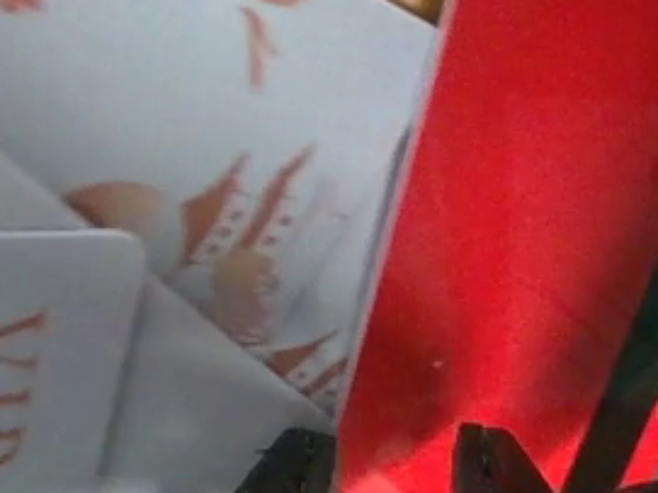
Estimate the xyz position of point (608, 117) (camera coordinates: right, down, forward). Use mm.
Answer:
(27, -12, 89)

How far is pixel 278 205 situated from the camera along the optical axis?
3.19 inches

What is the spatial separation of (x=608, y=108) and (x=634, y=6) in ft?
0.033

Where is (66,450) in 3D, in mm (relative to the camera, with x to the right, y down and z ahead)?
(-22, 17, 86)

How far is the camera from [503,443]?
89mm

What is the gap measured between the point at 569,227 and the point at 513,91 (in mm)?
19

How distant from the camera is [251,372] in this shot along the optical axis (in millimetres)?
91

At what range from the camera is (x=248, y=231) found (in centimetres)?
8.1

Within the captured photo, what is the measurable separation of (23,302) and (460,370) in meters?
0.046

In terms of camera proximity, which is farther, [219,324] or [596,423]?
[596,423]

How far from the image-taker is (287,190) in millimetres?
81

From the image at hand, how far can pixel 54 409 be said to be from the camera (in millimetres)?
83

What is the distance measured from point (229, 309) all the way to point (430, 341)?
0.023 meters

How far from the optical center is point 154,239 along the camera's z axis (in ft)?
0.257

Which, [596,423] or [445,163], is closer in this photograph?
[445,163]

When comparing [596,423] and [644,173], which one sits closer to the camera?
[644,173]

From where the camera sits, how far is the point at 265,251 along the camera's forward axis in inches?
3.28

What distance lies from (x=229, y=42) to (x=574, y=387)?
0.063m

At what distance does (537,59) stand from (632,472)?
0.069m

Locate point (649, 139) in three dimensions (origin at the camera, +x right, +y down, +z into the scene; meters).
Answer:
(0.032, -0.011, 0.093)

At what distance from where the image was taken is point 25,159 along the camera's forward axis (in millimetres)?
70
